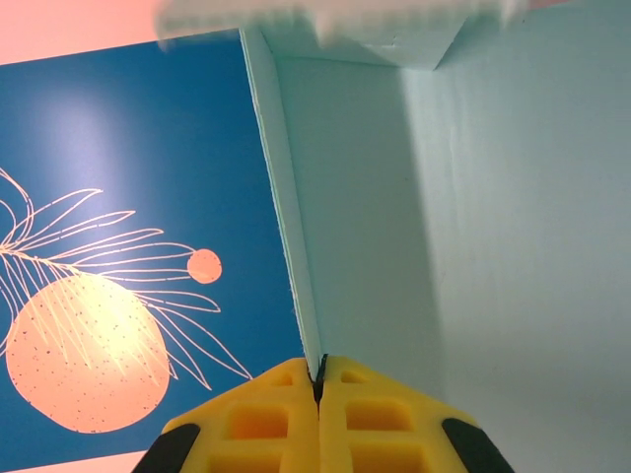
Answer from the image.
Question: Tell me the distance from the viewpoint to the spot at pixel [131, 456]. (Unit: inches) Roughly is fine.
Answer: 17 inches

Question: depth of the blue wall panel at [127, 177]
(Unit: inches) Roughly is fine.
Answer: 15 inches

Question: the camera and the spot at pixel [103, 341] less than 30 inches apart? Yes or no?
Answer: yes

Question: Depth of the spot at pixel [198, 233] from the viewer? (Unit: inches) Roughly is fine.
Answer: 16 inches

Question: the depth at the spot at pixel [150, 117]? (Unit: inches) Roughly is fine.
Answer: 15 inches

